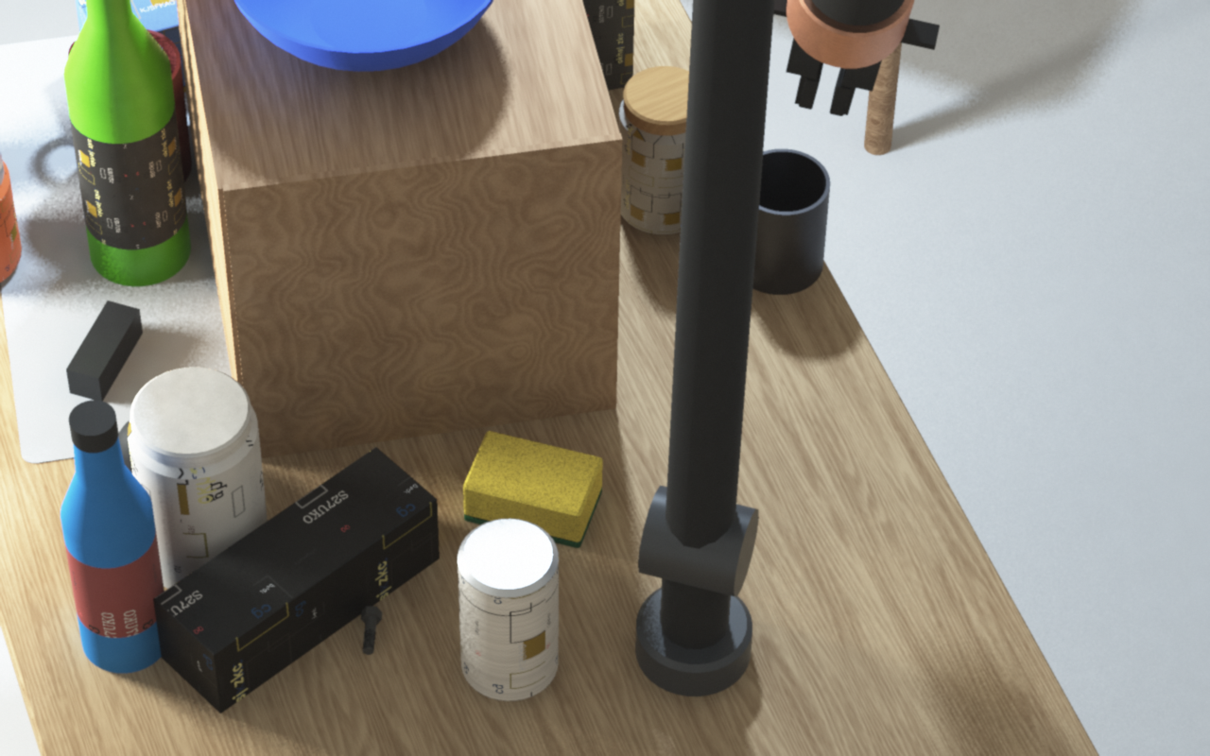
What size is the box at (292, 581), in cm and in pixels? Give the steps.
True size ≈ 20.9 cm
Endpoints: (171, 667), (424, 488)
Apparent size = sqrt((424 - 171)^2 + (667 - 488)^2) = 310 px
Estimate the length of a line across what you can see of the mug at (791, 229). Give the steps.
True size ≈ 10.7 cm
Endpoints: (787, 294), (798, 151)
Apparent size = sqrt((798 - 787)^2 + (294 - 151)^2) = 143 px
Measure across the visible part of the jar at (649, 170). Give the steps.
True size ≈ 12.8 cm
Endpoints: (646, 231), (655, 67)
Apparent size = sqrt((655 - 646)^2 + (231 - 67)^2) = 164 px
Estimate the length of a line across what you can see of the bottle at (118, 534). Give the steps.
True size ≈ 5.9 cm
Endpoints: (65, 543), (155, 529)
Apparent size = sqrt((155 - 65)^2 + (543 - 529)^2) = 91 px
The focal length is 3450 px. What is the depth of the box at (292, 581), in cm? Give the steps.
Depth = focal length * true size / apparent size = 3450 * 20.9 / 310 = 232.6 cm
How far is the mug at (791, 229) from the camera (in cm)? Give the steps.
Depth = focal length * true size / apparent size = 3450 * 10.7 / 143 = 258.1 cm
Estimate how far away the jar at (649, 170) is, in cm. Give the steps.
Depth = focal length * true size / apparent size = 3450 * 12.8 / 164 = 269.3 cm
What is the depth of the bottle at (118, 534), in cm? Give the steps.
Depth = focal length * true size / apparent size = 3450 * 5.9 / 91 = 223.7 cm
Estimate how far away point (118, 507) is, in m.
2.224
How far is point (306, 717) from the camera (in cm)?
231.5
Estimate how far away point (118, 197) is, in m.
2.502
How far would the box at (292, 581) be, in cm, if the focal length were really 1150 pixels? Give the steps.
Depth = focal length * true size / apparent size = 1150 * 20.9 / 310 = 77.5 cm
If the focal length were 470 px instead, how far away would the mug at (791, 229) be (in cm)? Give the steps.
Depth = focal length * true size / apparent size = 470 * 10.7 / 143 = 35.2 cm
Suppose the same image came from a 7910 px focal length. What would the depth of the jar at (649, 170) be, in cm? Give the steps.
Depth = focal length * true size / apparent size = 7910 * 12.8 / 164 = 617.4 cm
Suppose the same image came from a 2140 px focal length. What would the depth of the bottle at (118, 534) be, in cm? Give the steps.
Depth = focal length * true size / apparent size = 2140 * 5.9 / 91 = 138.7 cm
